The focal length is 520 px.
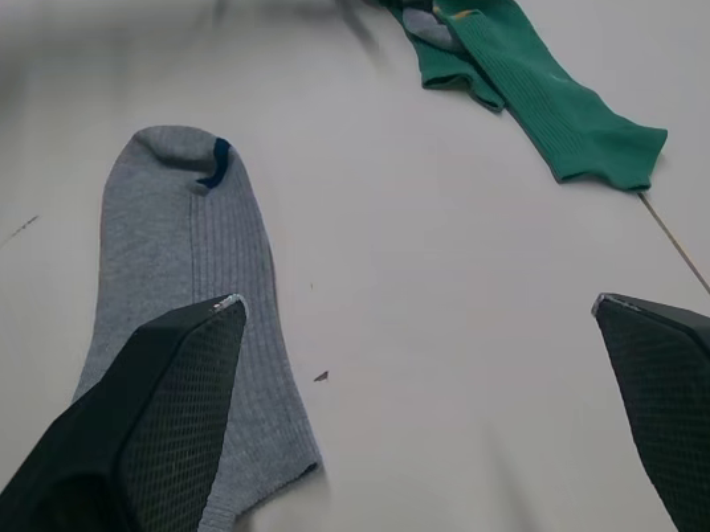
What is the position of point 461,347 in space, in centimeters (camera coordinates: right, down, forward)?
(5.1, 3.9, 24.5)

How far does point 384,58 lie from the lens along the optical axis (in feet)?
1.262

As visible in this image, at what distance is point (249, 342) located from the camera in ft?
0.736

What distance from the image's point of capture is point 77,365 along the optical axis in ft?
0.699

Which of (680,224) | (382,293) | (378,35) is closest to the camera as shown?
(382,293)

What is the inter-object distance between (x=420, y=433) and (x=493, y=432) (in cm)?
3.3

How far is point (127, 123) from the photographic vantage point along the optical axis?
0.301 metres

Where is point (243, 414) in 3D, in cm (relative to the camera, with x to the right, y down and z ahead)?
(-4.4, 5.8, 20.5)

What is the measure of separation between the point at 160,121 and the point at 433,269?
18.2 centimetres

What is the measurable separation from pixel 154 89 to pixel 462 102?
208 mm

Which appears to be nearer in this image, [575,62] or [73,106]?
[73,106]

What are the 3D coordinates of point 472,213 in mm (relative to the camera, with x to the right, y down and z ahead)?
(69, -31, 300)

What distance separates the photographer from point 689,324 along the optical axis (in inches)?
2.87

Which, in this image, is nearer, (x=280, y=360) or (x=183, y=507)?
(x=183, y=507)

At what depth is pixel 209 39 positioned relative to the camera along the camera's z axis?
14.36 inches

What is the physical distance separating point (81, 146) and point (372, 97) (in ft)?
0.599

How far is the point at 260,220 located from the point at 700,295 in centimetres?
25.4

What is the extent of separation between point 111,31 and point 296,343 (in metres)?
0.268

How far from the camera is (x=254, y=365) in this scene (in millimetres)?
218

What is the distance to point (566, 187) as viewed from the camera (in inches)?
12.90

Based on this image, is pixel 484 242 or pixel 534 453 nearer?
pixel 534 453

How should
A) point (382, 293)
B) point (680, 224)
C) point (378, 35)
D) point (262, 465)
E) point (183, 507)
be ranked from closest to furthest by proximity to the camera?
1. point (183, 507)
2. point (262, 465)
3. point (382, 293)
4. point (680, 224)
5. point (378, 35)

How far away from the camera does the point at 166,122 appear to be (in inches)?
12.08
